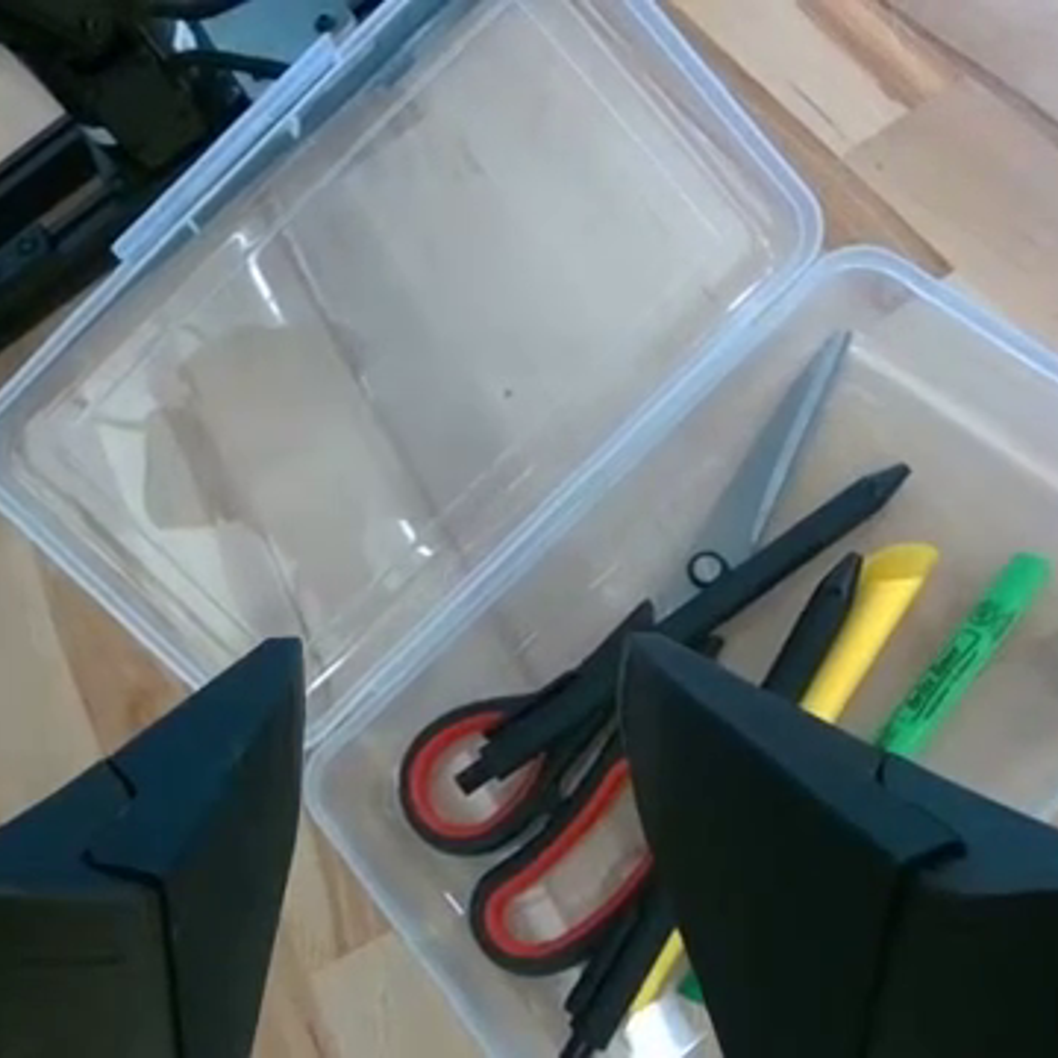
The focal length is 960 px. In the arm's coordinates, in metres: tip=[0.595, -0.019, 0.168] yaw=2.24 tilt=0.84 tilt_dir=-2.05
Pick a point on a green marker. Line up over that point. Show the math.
Green marker: at (974, 645)
Going straight down, the gripper lands at: (699, 821)
Offset right in the picture: about 0.071 m
Offset up in the picture: about 0.038 m
Picture right, in the arm's axes = (cos(yaw), sin(yaw)) = (cos(2.24), sin(2.24)) = (-0.620, 0.784)
Picture up, in the arm's axes = (-sin(yaw), cos(yaw)) = (-0.784, -0.620)
Move = offset right * picture right + offset up * picture up = 0.071 * (-0.620, 0.784) + 0.038 * (-0.784, -0.620) = (-0.074, 0.032) m
Target = tip + move = (0.595, -0.019) + (-0.074, 0.032) = (0.521, 0.013) m
Distance to move = sqrt((-0.074)^2 + 0.032^2) = 0.081 m
Lined up to begin with (within 0.02 m)? 0.081 >= 0.02, so no
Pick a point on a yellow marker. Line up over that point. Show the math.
Yellow marker: at (897, 568)
Going straight down, the gripper lands at: (699, 821)
Offset right in the picture: about 0.057 m
Offset up in the picture: about 0.059 m
Picture right, in the arm's axes = (cos(yaw), sin(yaw)) = (cos(2.24), sin(2.24)) = (-0.620, 0.784)
Picture up, in the arm's axes = (-sin(yaw), cos(yaw)) = (-0.784, -0.620)
Move = offset right * picture right + offset up * picture up = 0.057 * (-0.620, 0.784) + 0.059 * (-0.784, -0.620) = (-0.082, 0.008) m
Target = tip + move = (0.595, -0.019) + (-0.082, 0.008) = (0.513, -0.011) m
Distance to move = sqrt((-0.082)^2 + 0.008^2) = 0.082 m
Lined up to begin with (within 0.02 m)? 0.082 >= 0.02, so no
